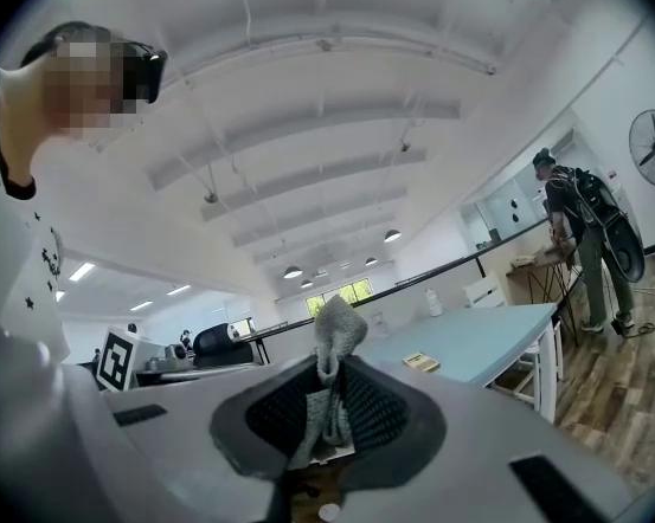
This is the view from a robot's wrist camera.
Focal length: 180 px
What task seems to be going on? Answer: A gripper is holding up a piece of cloth, perhaps to wipe or fold it.
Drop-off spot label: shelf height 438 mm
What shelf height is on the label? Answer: 438 mm
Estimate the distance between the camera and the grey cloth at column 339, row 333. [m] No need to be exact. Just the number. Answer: 0.1
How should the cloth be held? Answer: Grip it firmly between the jaws, since it is soft and can bunch up or slip.
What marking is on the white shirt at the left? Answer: It has small black star shapes on it.
